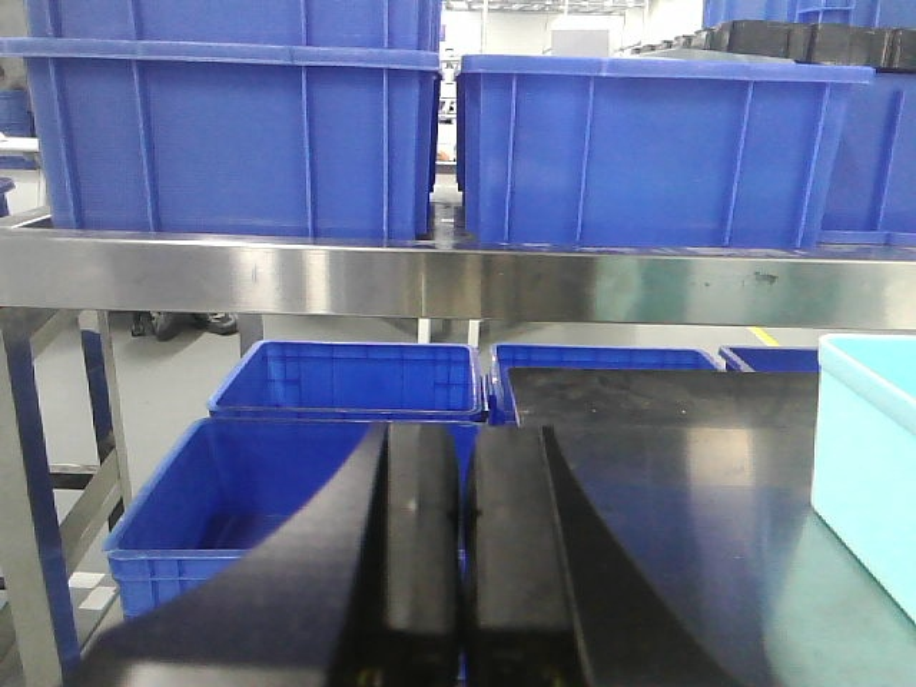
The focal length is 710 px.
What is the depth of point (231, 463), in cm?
101.9
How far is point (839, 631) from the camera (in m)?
0.325
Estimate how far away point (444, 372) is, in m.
1.278
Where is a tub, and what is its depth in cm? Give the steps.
Pixel: (866, 474)
Endpoints: (863, 335), (863, 566)
Span in the image = 566 - 335 = 231 px
True span: about 12.7 cm
Distance from the camera = focal length * true span / span in the image = 710 * 12.7 / 231 = 39.0 cm
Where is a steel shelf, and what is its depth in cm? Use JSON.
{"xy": [431, 279], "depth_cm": 59.4}
